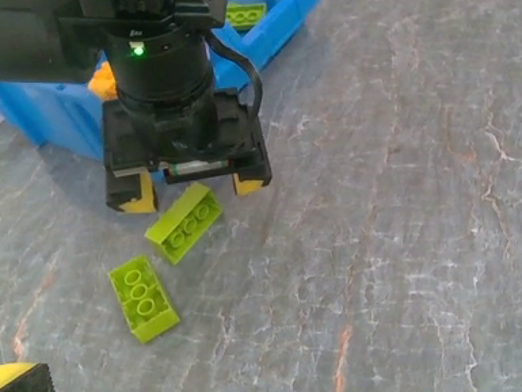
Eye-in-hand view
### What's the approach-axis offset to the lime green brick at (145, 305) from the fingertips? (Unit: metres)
Approximately 0.249 metres

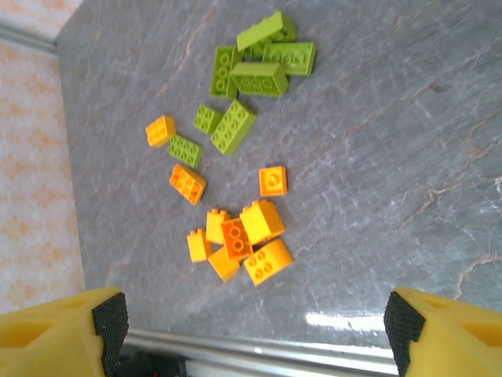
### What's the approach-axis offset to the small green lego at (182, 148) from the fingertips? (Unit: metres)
Approximately 0.370 metres

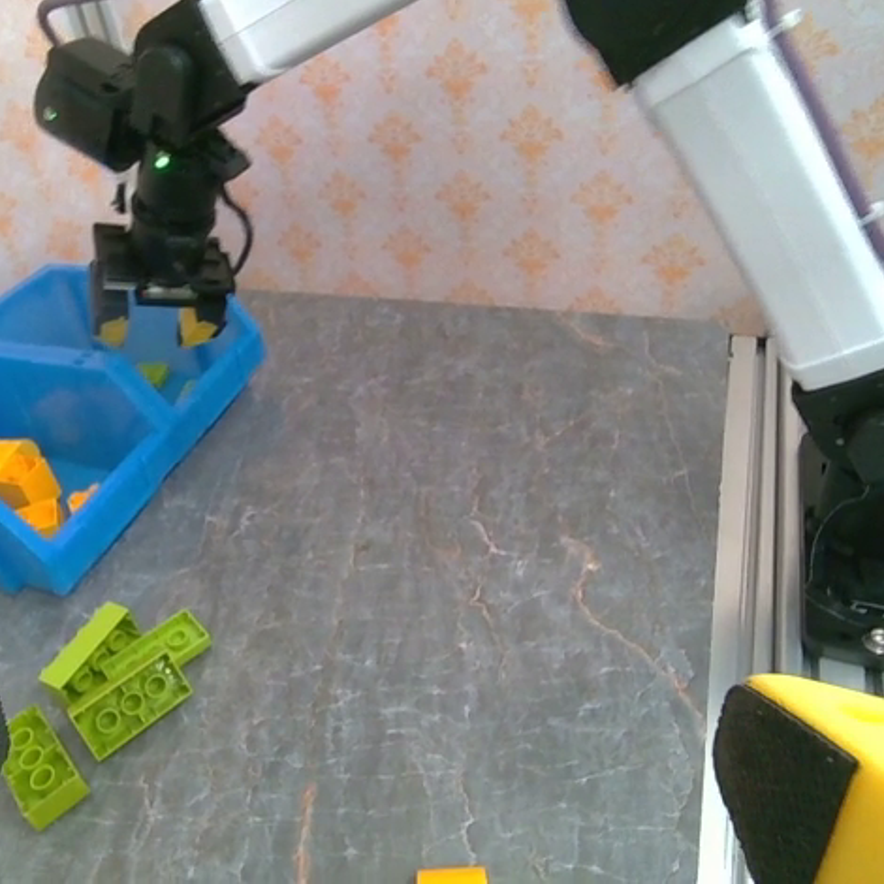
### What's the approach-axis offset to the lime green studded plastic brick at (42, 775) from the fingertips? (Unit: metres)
Approximately 0.211 metres

